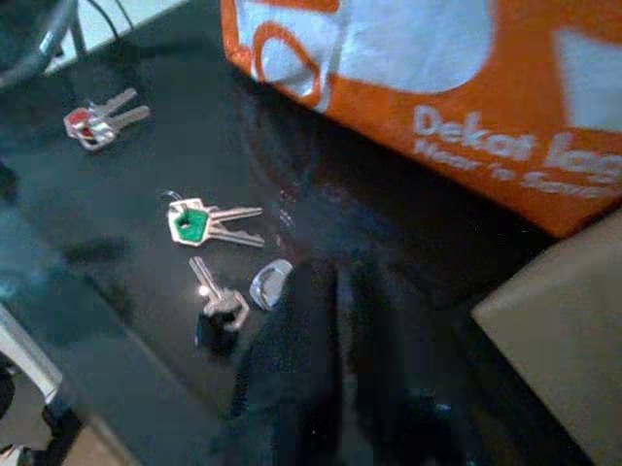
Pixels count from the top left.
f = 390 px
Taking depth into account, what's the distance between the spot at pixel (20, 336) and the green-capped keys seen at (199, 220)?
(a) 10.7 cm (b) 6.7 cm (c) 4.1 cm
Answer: a
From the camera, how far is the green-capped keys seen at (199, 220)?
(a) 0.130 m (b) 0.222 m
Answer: b
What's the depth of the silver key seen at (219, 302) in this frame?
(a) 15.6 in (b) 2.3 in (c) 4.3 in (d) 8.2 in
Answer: d
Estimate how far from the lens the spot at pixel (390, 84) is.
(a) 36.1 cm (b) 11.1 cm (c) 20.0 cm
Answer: c
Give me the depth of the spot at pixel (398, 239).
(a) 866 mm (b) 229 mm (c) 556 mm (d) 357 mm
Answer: b
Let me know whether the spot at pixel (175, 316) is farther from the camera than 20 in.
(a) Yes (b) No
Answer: b
